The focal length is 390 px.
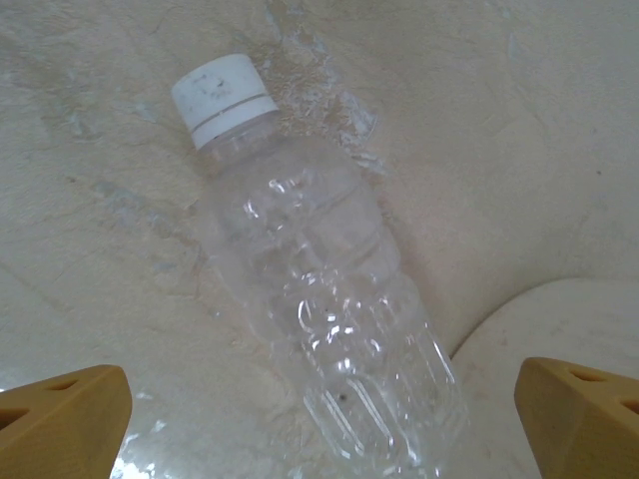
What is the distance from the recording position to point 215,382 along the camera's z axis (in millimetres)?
169

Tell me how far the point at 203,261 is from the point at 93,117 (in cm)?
7.0

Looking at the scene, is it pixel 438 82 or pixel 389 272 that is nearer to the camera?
pixel 389 272

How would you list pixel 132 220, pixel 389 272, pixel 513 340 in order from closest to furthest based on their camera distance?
pixel 389 272 → pixel 132 220 → pixel 513 340

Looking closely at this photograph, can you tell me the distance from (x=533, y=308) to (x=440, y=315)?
0.156 feet

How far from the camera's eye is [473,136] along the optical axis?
0.670 ft

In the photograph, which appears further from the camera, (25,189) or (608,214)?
(608,214)

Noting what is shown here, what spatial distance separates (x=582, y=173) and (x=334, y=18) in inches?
6.78

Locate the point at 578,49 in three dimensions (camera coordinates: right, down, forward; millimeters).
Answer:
(152, -109, 223)

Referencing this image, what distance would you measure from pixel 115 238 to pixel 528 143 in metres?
0.215

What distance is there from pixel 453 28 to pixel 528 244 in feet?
0.409

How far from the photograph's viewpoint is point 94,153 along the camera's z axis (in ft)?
0.491

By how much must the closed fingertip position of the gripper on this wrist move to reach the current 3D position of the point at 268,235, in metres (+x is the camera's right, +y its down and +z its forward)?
(-0.016, -0.035, 0.030)

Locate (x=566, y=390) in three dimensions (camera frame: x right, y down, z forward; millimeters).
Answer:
(49, 30, 75)

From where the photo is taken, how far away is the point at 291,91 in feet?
0.566

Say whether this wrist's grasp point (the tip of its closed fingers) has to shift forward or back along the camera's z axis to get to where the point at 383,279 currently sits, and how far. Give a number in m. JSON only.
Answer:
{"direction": "forward", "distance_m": 0.037}

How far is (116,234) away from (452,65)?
17.8cm

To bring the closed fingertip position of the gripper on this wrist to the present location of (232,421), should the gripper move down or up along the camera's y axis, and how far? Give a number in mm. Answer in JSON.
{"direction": "down", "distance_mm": 48}

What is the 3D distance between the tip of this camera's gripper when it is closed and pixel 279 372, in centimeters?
8.9

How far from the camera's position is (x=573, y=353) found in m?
0.160

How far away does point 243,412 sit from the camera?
17.3cm

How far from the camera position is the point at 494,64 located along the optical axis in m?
0.205

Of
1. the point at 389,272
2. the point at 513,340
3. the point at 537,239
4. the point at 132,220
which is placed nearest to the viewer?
the point at 389,272

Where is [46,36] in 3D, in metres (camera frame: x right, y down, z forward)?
(-0.100, -0.074, 0.142)

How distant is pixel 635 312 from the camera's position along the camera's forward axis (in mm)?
169

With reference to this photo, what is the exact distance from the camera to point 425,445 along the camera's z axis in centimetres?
13.8

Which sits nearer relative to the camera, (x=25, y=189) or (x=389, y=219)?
(x=25, y=189)
